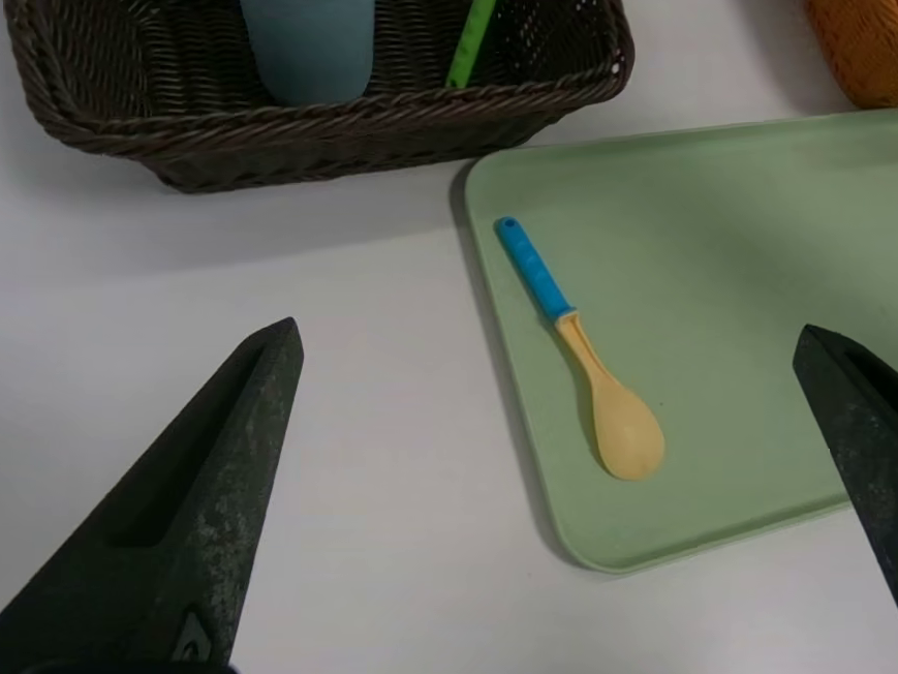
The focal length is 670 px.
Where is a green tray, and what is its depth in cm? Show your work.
Location: (726, 235)
Opposite edges: (715, 129), (828, 508)
Span in the image = √((828 - 715)² + (508 - 129)²) = 395 px
Real span ≈ 27.0 cm
Distance = focal length · real span / span in the image = 670 · 27.0 / 395 = 45.8 cm
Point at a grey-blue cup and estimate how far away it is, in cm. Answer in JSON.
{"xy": [308, 20], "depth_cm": 32.7}
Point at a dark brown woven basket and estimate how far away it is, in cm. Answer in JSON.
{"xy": [143, 87], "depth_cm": 39.4}
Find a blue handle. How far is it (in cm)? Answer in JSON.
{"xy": [515, 240], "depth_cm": 41.3}
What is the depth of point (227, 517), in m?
0.09
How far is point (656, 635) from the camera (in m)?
0.36
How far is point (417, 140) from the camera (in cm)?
38.6
